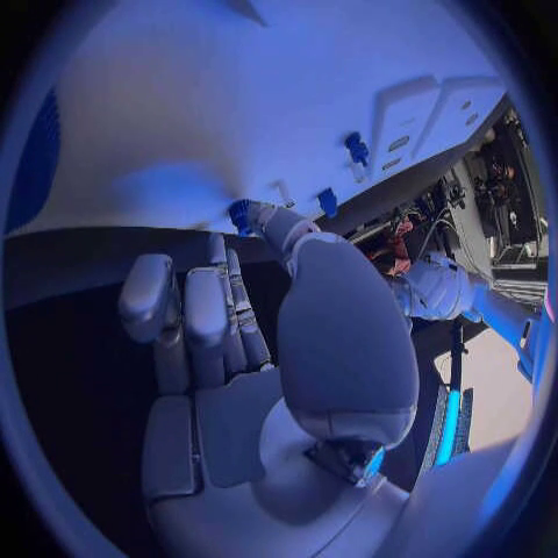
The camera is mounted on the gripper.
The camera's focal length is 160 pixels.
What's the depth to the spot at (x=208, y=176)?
83 millimeters.

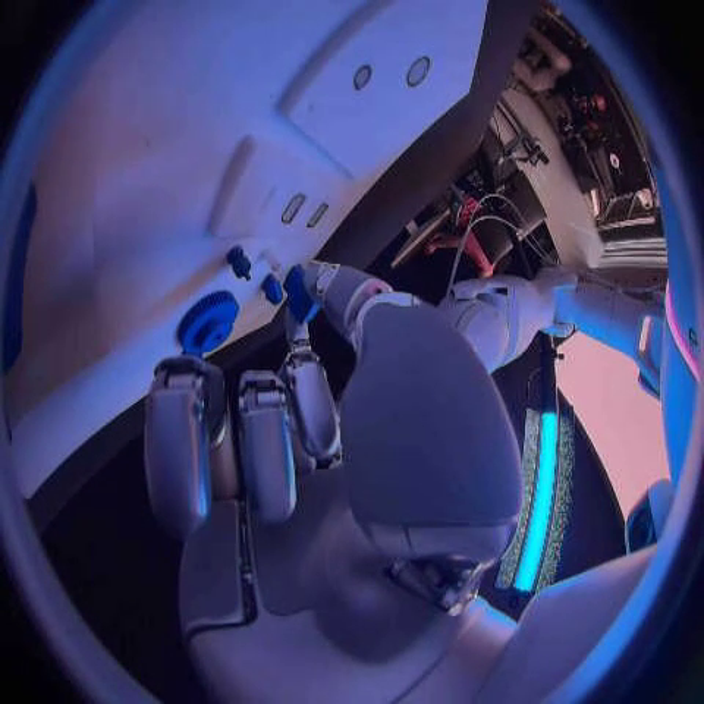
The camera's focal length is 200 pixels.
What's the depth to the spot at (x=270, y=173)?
90 millimeters.

